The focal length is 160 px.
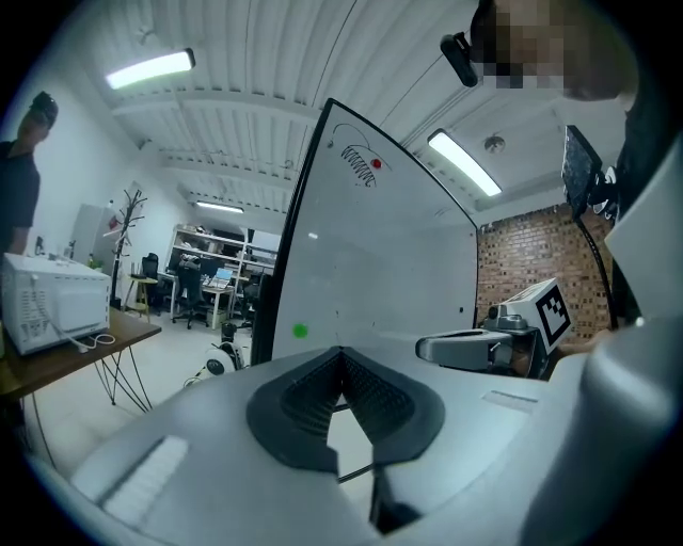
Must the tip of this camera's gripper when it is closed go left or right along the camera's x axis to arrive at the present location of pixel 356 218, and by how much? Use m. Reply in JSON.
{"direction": "right", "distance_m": 0.031}

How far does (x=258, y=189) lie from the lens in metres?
2.970

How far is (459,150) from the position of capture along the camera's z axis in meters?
1.053

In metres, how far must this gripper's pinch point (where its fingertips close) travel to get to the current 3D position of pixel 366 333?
0.314

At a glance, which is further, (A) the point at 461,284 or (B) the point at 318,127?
(A) the point at 461,284

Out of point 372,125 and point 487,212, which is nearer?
point 372,125

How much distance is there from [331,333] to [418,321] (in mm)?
339

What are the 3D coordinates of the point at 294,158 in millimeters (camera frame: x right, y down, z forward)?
(-706, -1689, 2072)

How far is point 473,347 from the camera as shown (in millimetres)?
128

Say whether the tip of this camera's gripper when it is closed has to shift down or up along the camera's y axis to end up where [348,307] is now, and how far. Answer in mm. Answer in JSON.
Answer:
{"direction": "down", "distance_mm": 33}

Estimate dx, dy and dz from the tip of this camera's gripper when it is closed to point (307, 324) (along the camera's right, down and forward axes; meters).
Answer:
(-0.077, 0.058, 0.212)

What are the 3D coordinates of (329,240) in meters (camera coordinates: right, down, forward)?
(-0.027, -0.068, 0.352)

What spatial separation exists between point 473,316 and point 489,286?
1621 millimetres

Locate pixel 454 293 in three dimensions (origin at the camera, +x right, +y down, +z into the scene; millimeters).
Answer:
(536, 108, 674)

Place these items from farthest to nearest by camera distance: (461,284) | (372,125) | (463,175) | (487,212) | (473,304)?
(487,212) → (463,175) → (473,304) → (461,284) → (372,125)

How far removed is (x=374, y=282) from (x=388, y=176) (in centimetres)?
34.3

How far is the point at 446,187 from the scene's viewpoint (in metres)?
1.900

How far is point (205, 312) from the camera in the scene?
262.8 cm

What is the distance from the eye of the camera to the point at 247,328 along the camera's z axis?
293.6 cm

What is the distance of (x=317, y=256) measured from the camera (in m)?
0.336

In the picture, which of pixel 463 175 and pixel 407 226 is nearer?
pixel 407 226

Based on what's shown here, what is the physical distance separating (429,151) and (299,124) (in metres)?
1.594

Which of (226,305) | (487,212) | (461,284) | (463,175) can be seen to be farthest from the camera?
(226,305)

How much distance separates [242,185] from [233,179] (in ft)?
0.762

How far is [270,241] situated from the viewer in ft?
13.367

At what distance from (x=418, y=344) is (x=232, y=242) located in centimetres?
462.4

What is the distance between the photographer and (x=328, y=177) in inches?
13.90
